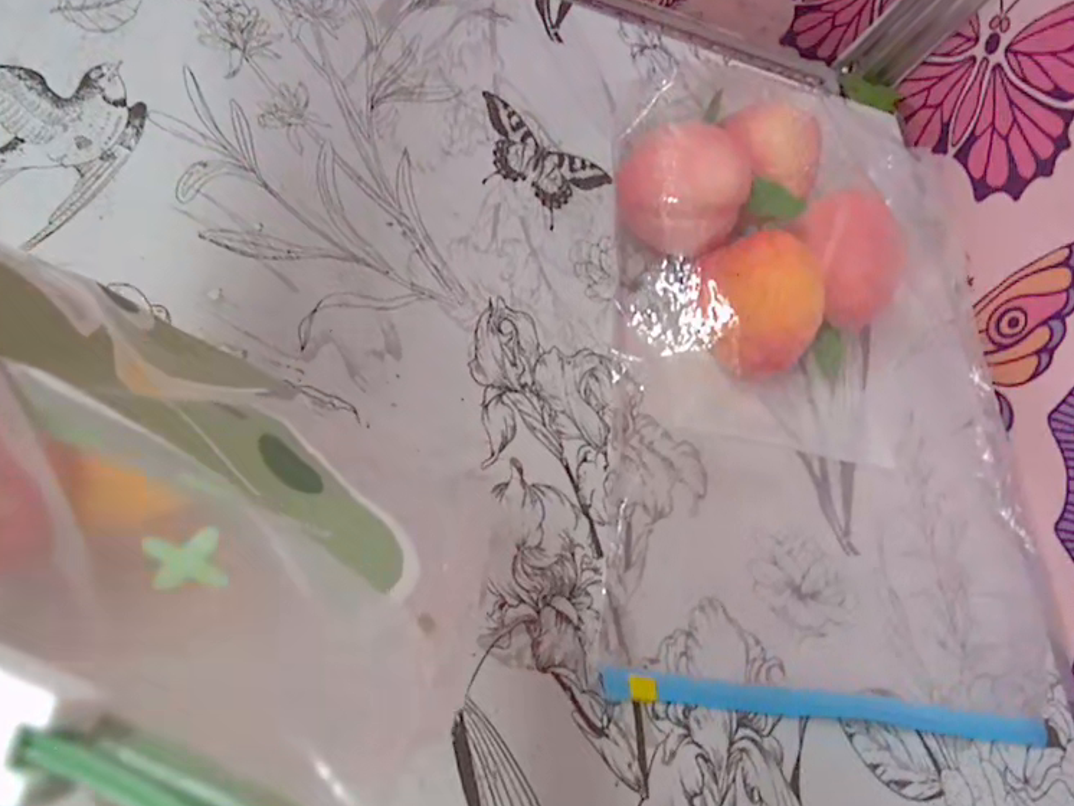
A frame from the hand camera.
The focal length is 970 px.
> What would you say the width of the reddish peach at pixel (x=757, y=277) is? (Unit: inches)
I'd estimate 2.2in.
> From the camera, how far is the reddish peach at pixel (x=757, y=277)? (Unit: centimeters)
It's roughly 50.7cm from the lens.
